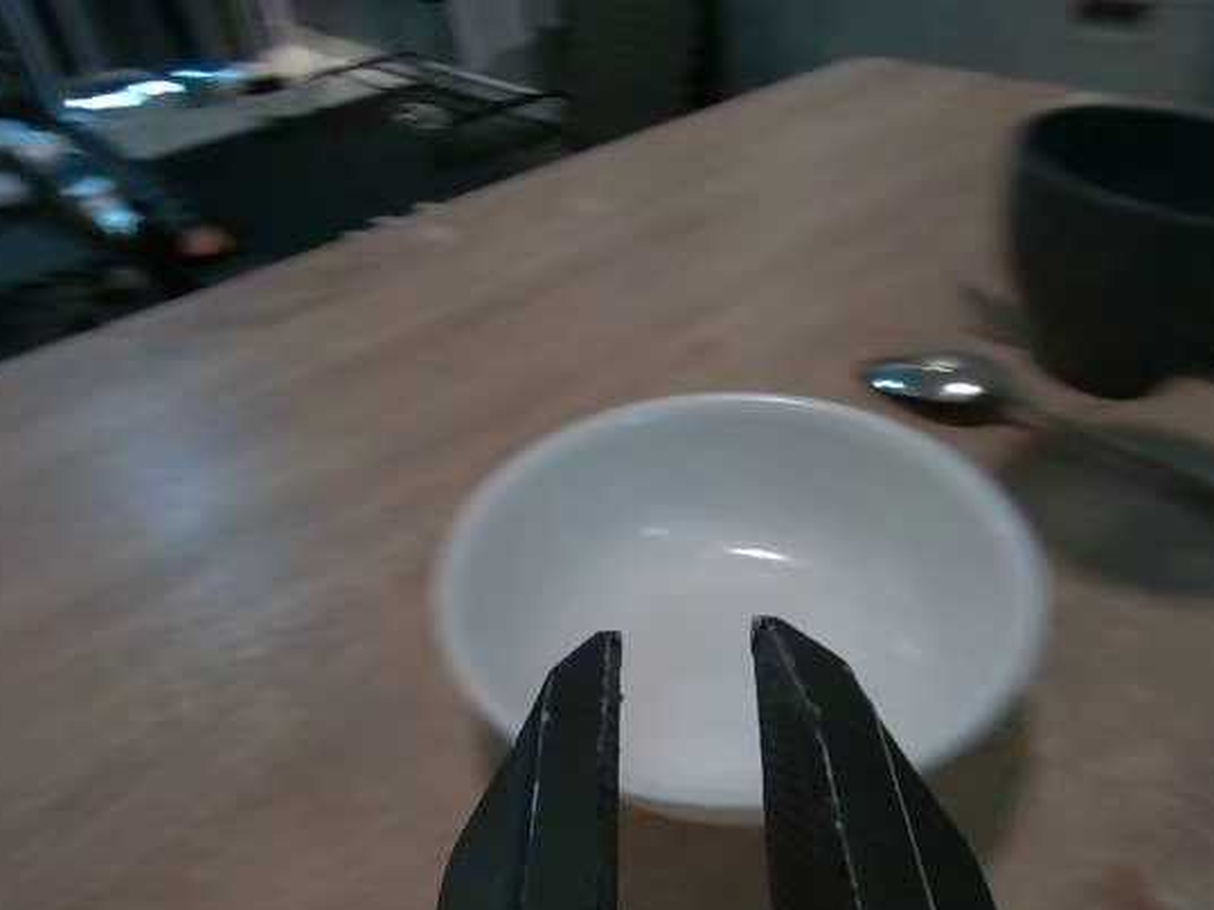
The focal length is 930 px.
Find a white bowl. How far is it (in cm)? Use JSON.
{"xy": [548, 550], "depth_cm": 27.7}
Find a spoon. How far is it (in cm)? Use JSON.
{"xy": [965, 384], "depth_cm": 36.4}
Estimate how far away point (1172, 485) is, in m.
0.321
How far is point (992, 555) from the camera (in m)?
0.248
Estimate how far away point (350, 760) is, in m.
0.261
